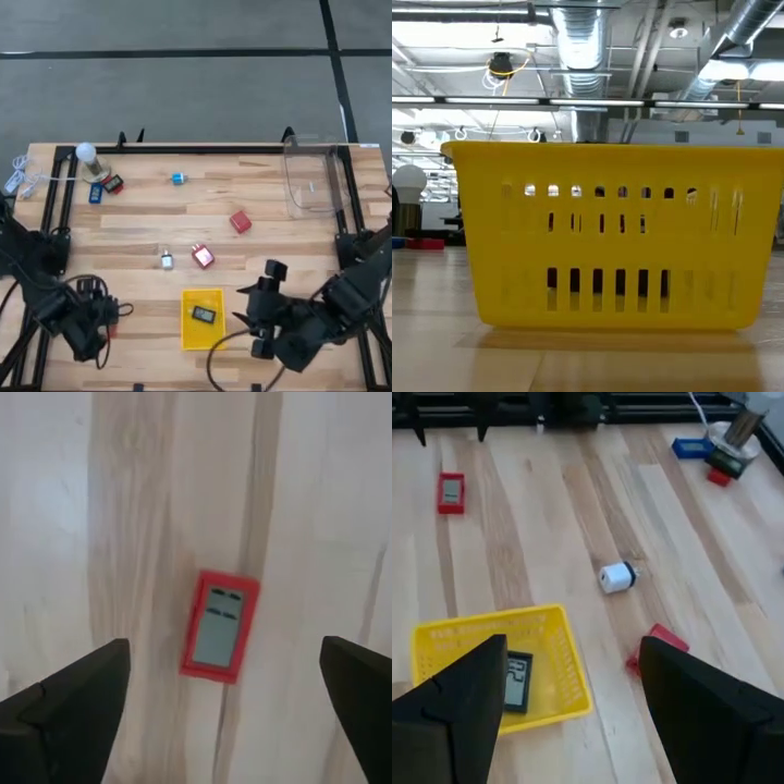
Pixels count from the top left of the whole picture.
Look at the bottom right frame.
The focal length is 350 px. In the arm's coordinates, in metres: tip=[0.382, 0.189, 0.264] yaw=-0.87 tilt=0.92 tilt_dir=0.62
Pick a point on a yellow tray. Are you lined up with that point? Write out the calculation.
Yellow tray: at (568, 677)
Where the gripper would land if lowered vertically: (521, 758)
Offset right in the image ≈ 0.042 m
Offset up in the image ≈ 0.072 m
Image right, in the arm's axes = (cos(yaw), sin(yaw)) = (cos(-0.87), sin(-0.87)) = (0.645, -0.764)
Image up, in the arm's axes = (-sin(yaw), cos(yaw)) = (0.764, 0.645)
Move = offset right × image right + offset up × image up = 0.042 × (0.645, -0.764) + 0.072 × (0.764, 0.645) = (0.082, 0.014) m
Target = tip + move = (0.382, 0.189) + (0.082, 0.014) = (0.464, 0.203) m
Length of the move = √(0.082² + 0.014²) = 0.083 m
Lined up (within 0.02 m)? 0.083 ≥ 0.02, so no
